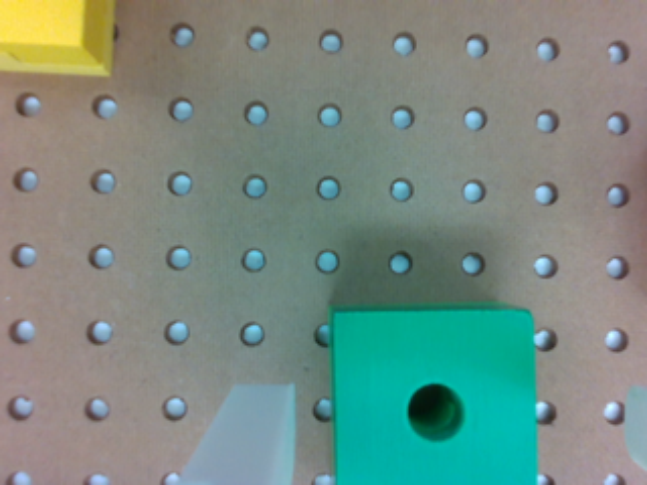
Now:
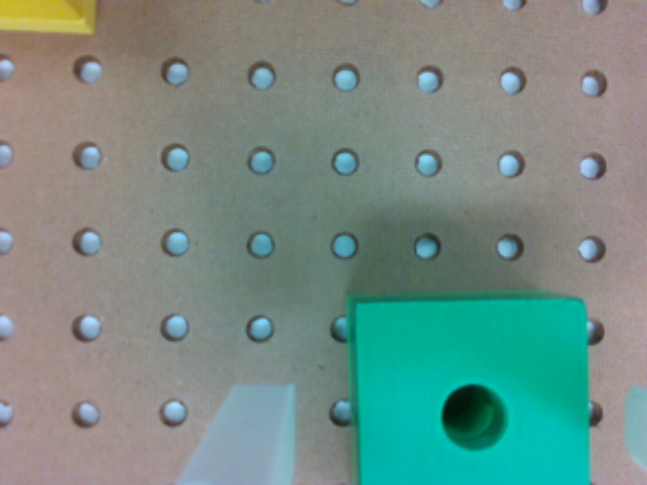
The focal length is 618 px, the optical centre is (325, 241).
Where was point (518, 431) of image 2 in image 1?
[473, 424]
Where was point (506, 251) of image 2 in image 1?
[470, 267]
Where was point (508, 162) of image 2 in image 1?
[471, 190]
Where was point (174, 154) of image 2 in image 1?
[179, 180]
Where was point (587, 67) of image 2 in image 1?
[541, 107]
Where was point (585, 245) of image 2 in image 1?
[539, 263]
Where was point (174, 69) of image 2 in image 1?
[180, 107]
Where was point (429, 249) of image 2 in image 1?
[402, 265]
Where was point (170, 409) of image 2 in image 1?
[172, 405]
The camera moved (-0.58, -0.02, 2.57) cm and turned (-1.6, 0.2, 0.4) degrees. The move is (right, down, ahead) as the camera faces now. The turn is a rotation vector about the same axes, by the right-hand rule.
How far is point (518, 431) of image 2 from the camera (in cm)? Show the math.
In image 1: (473, 424)
Lens distortion: small
With the camera's turn undone = (473, 424) rotated by (1.6, -0.2, -0.4) degrees = (471, 404)
Disparity in x = 471 - 518 = -47 px
Pixels from centre = 471 - 325 = 146 px
Depth = (focal length * move right - pixels from centre * move ahead) / disparity = (618 * (-0.58) - 146 * 2.57) / (-47) = (-358.44 - 375.22) / (-47) = -733.66 / (-47) = 15.6 cm
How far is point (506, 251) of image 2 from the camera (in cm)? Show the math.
In image 1: (470, 267)
Lens distortion: small
With the camera's turn undone = (470, 267) rotated by (1.6, -0.2, -0.4) degrees = (468, 249)
Disparity in x = 468 - 506 = -38 px
Pixels from centre = 468 - 325 = 143 px
Depth = (focal length * move right - pixels from centre * move ahead) / disparity = (618 * (-0.58) - 143 * 2.57) / (-38) = (-358.44 - 367.51) / (-38) = -725.95 / (-38) = 19.1 cm
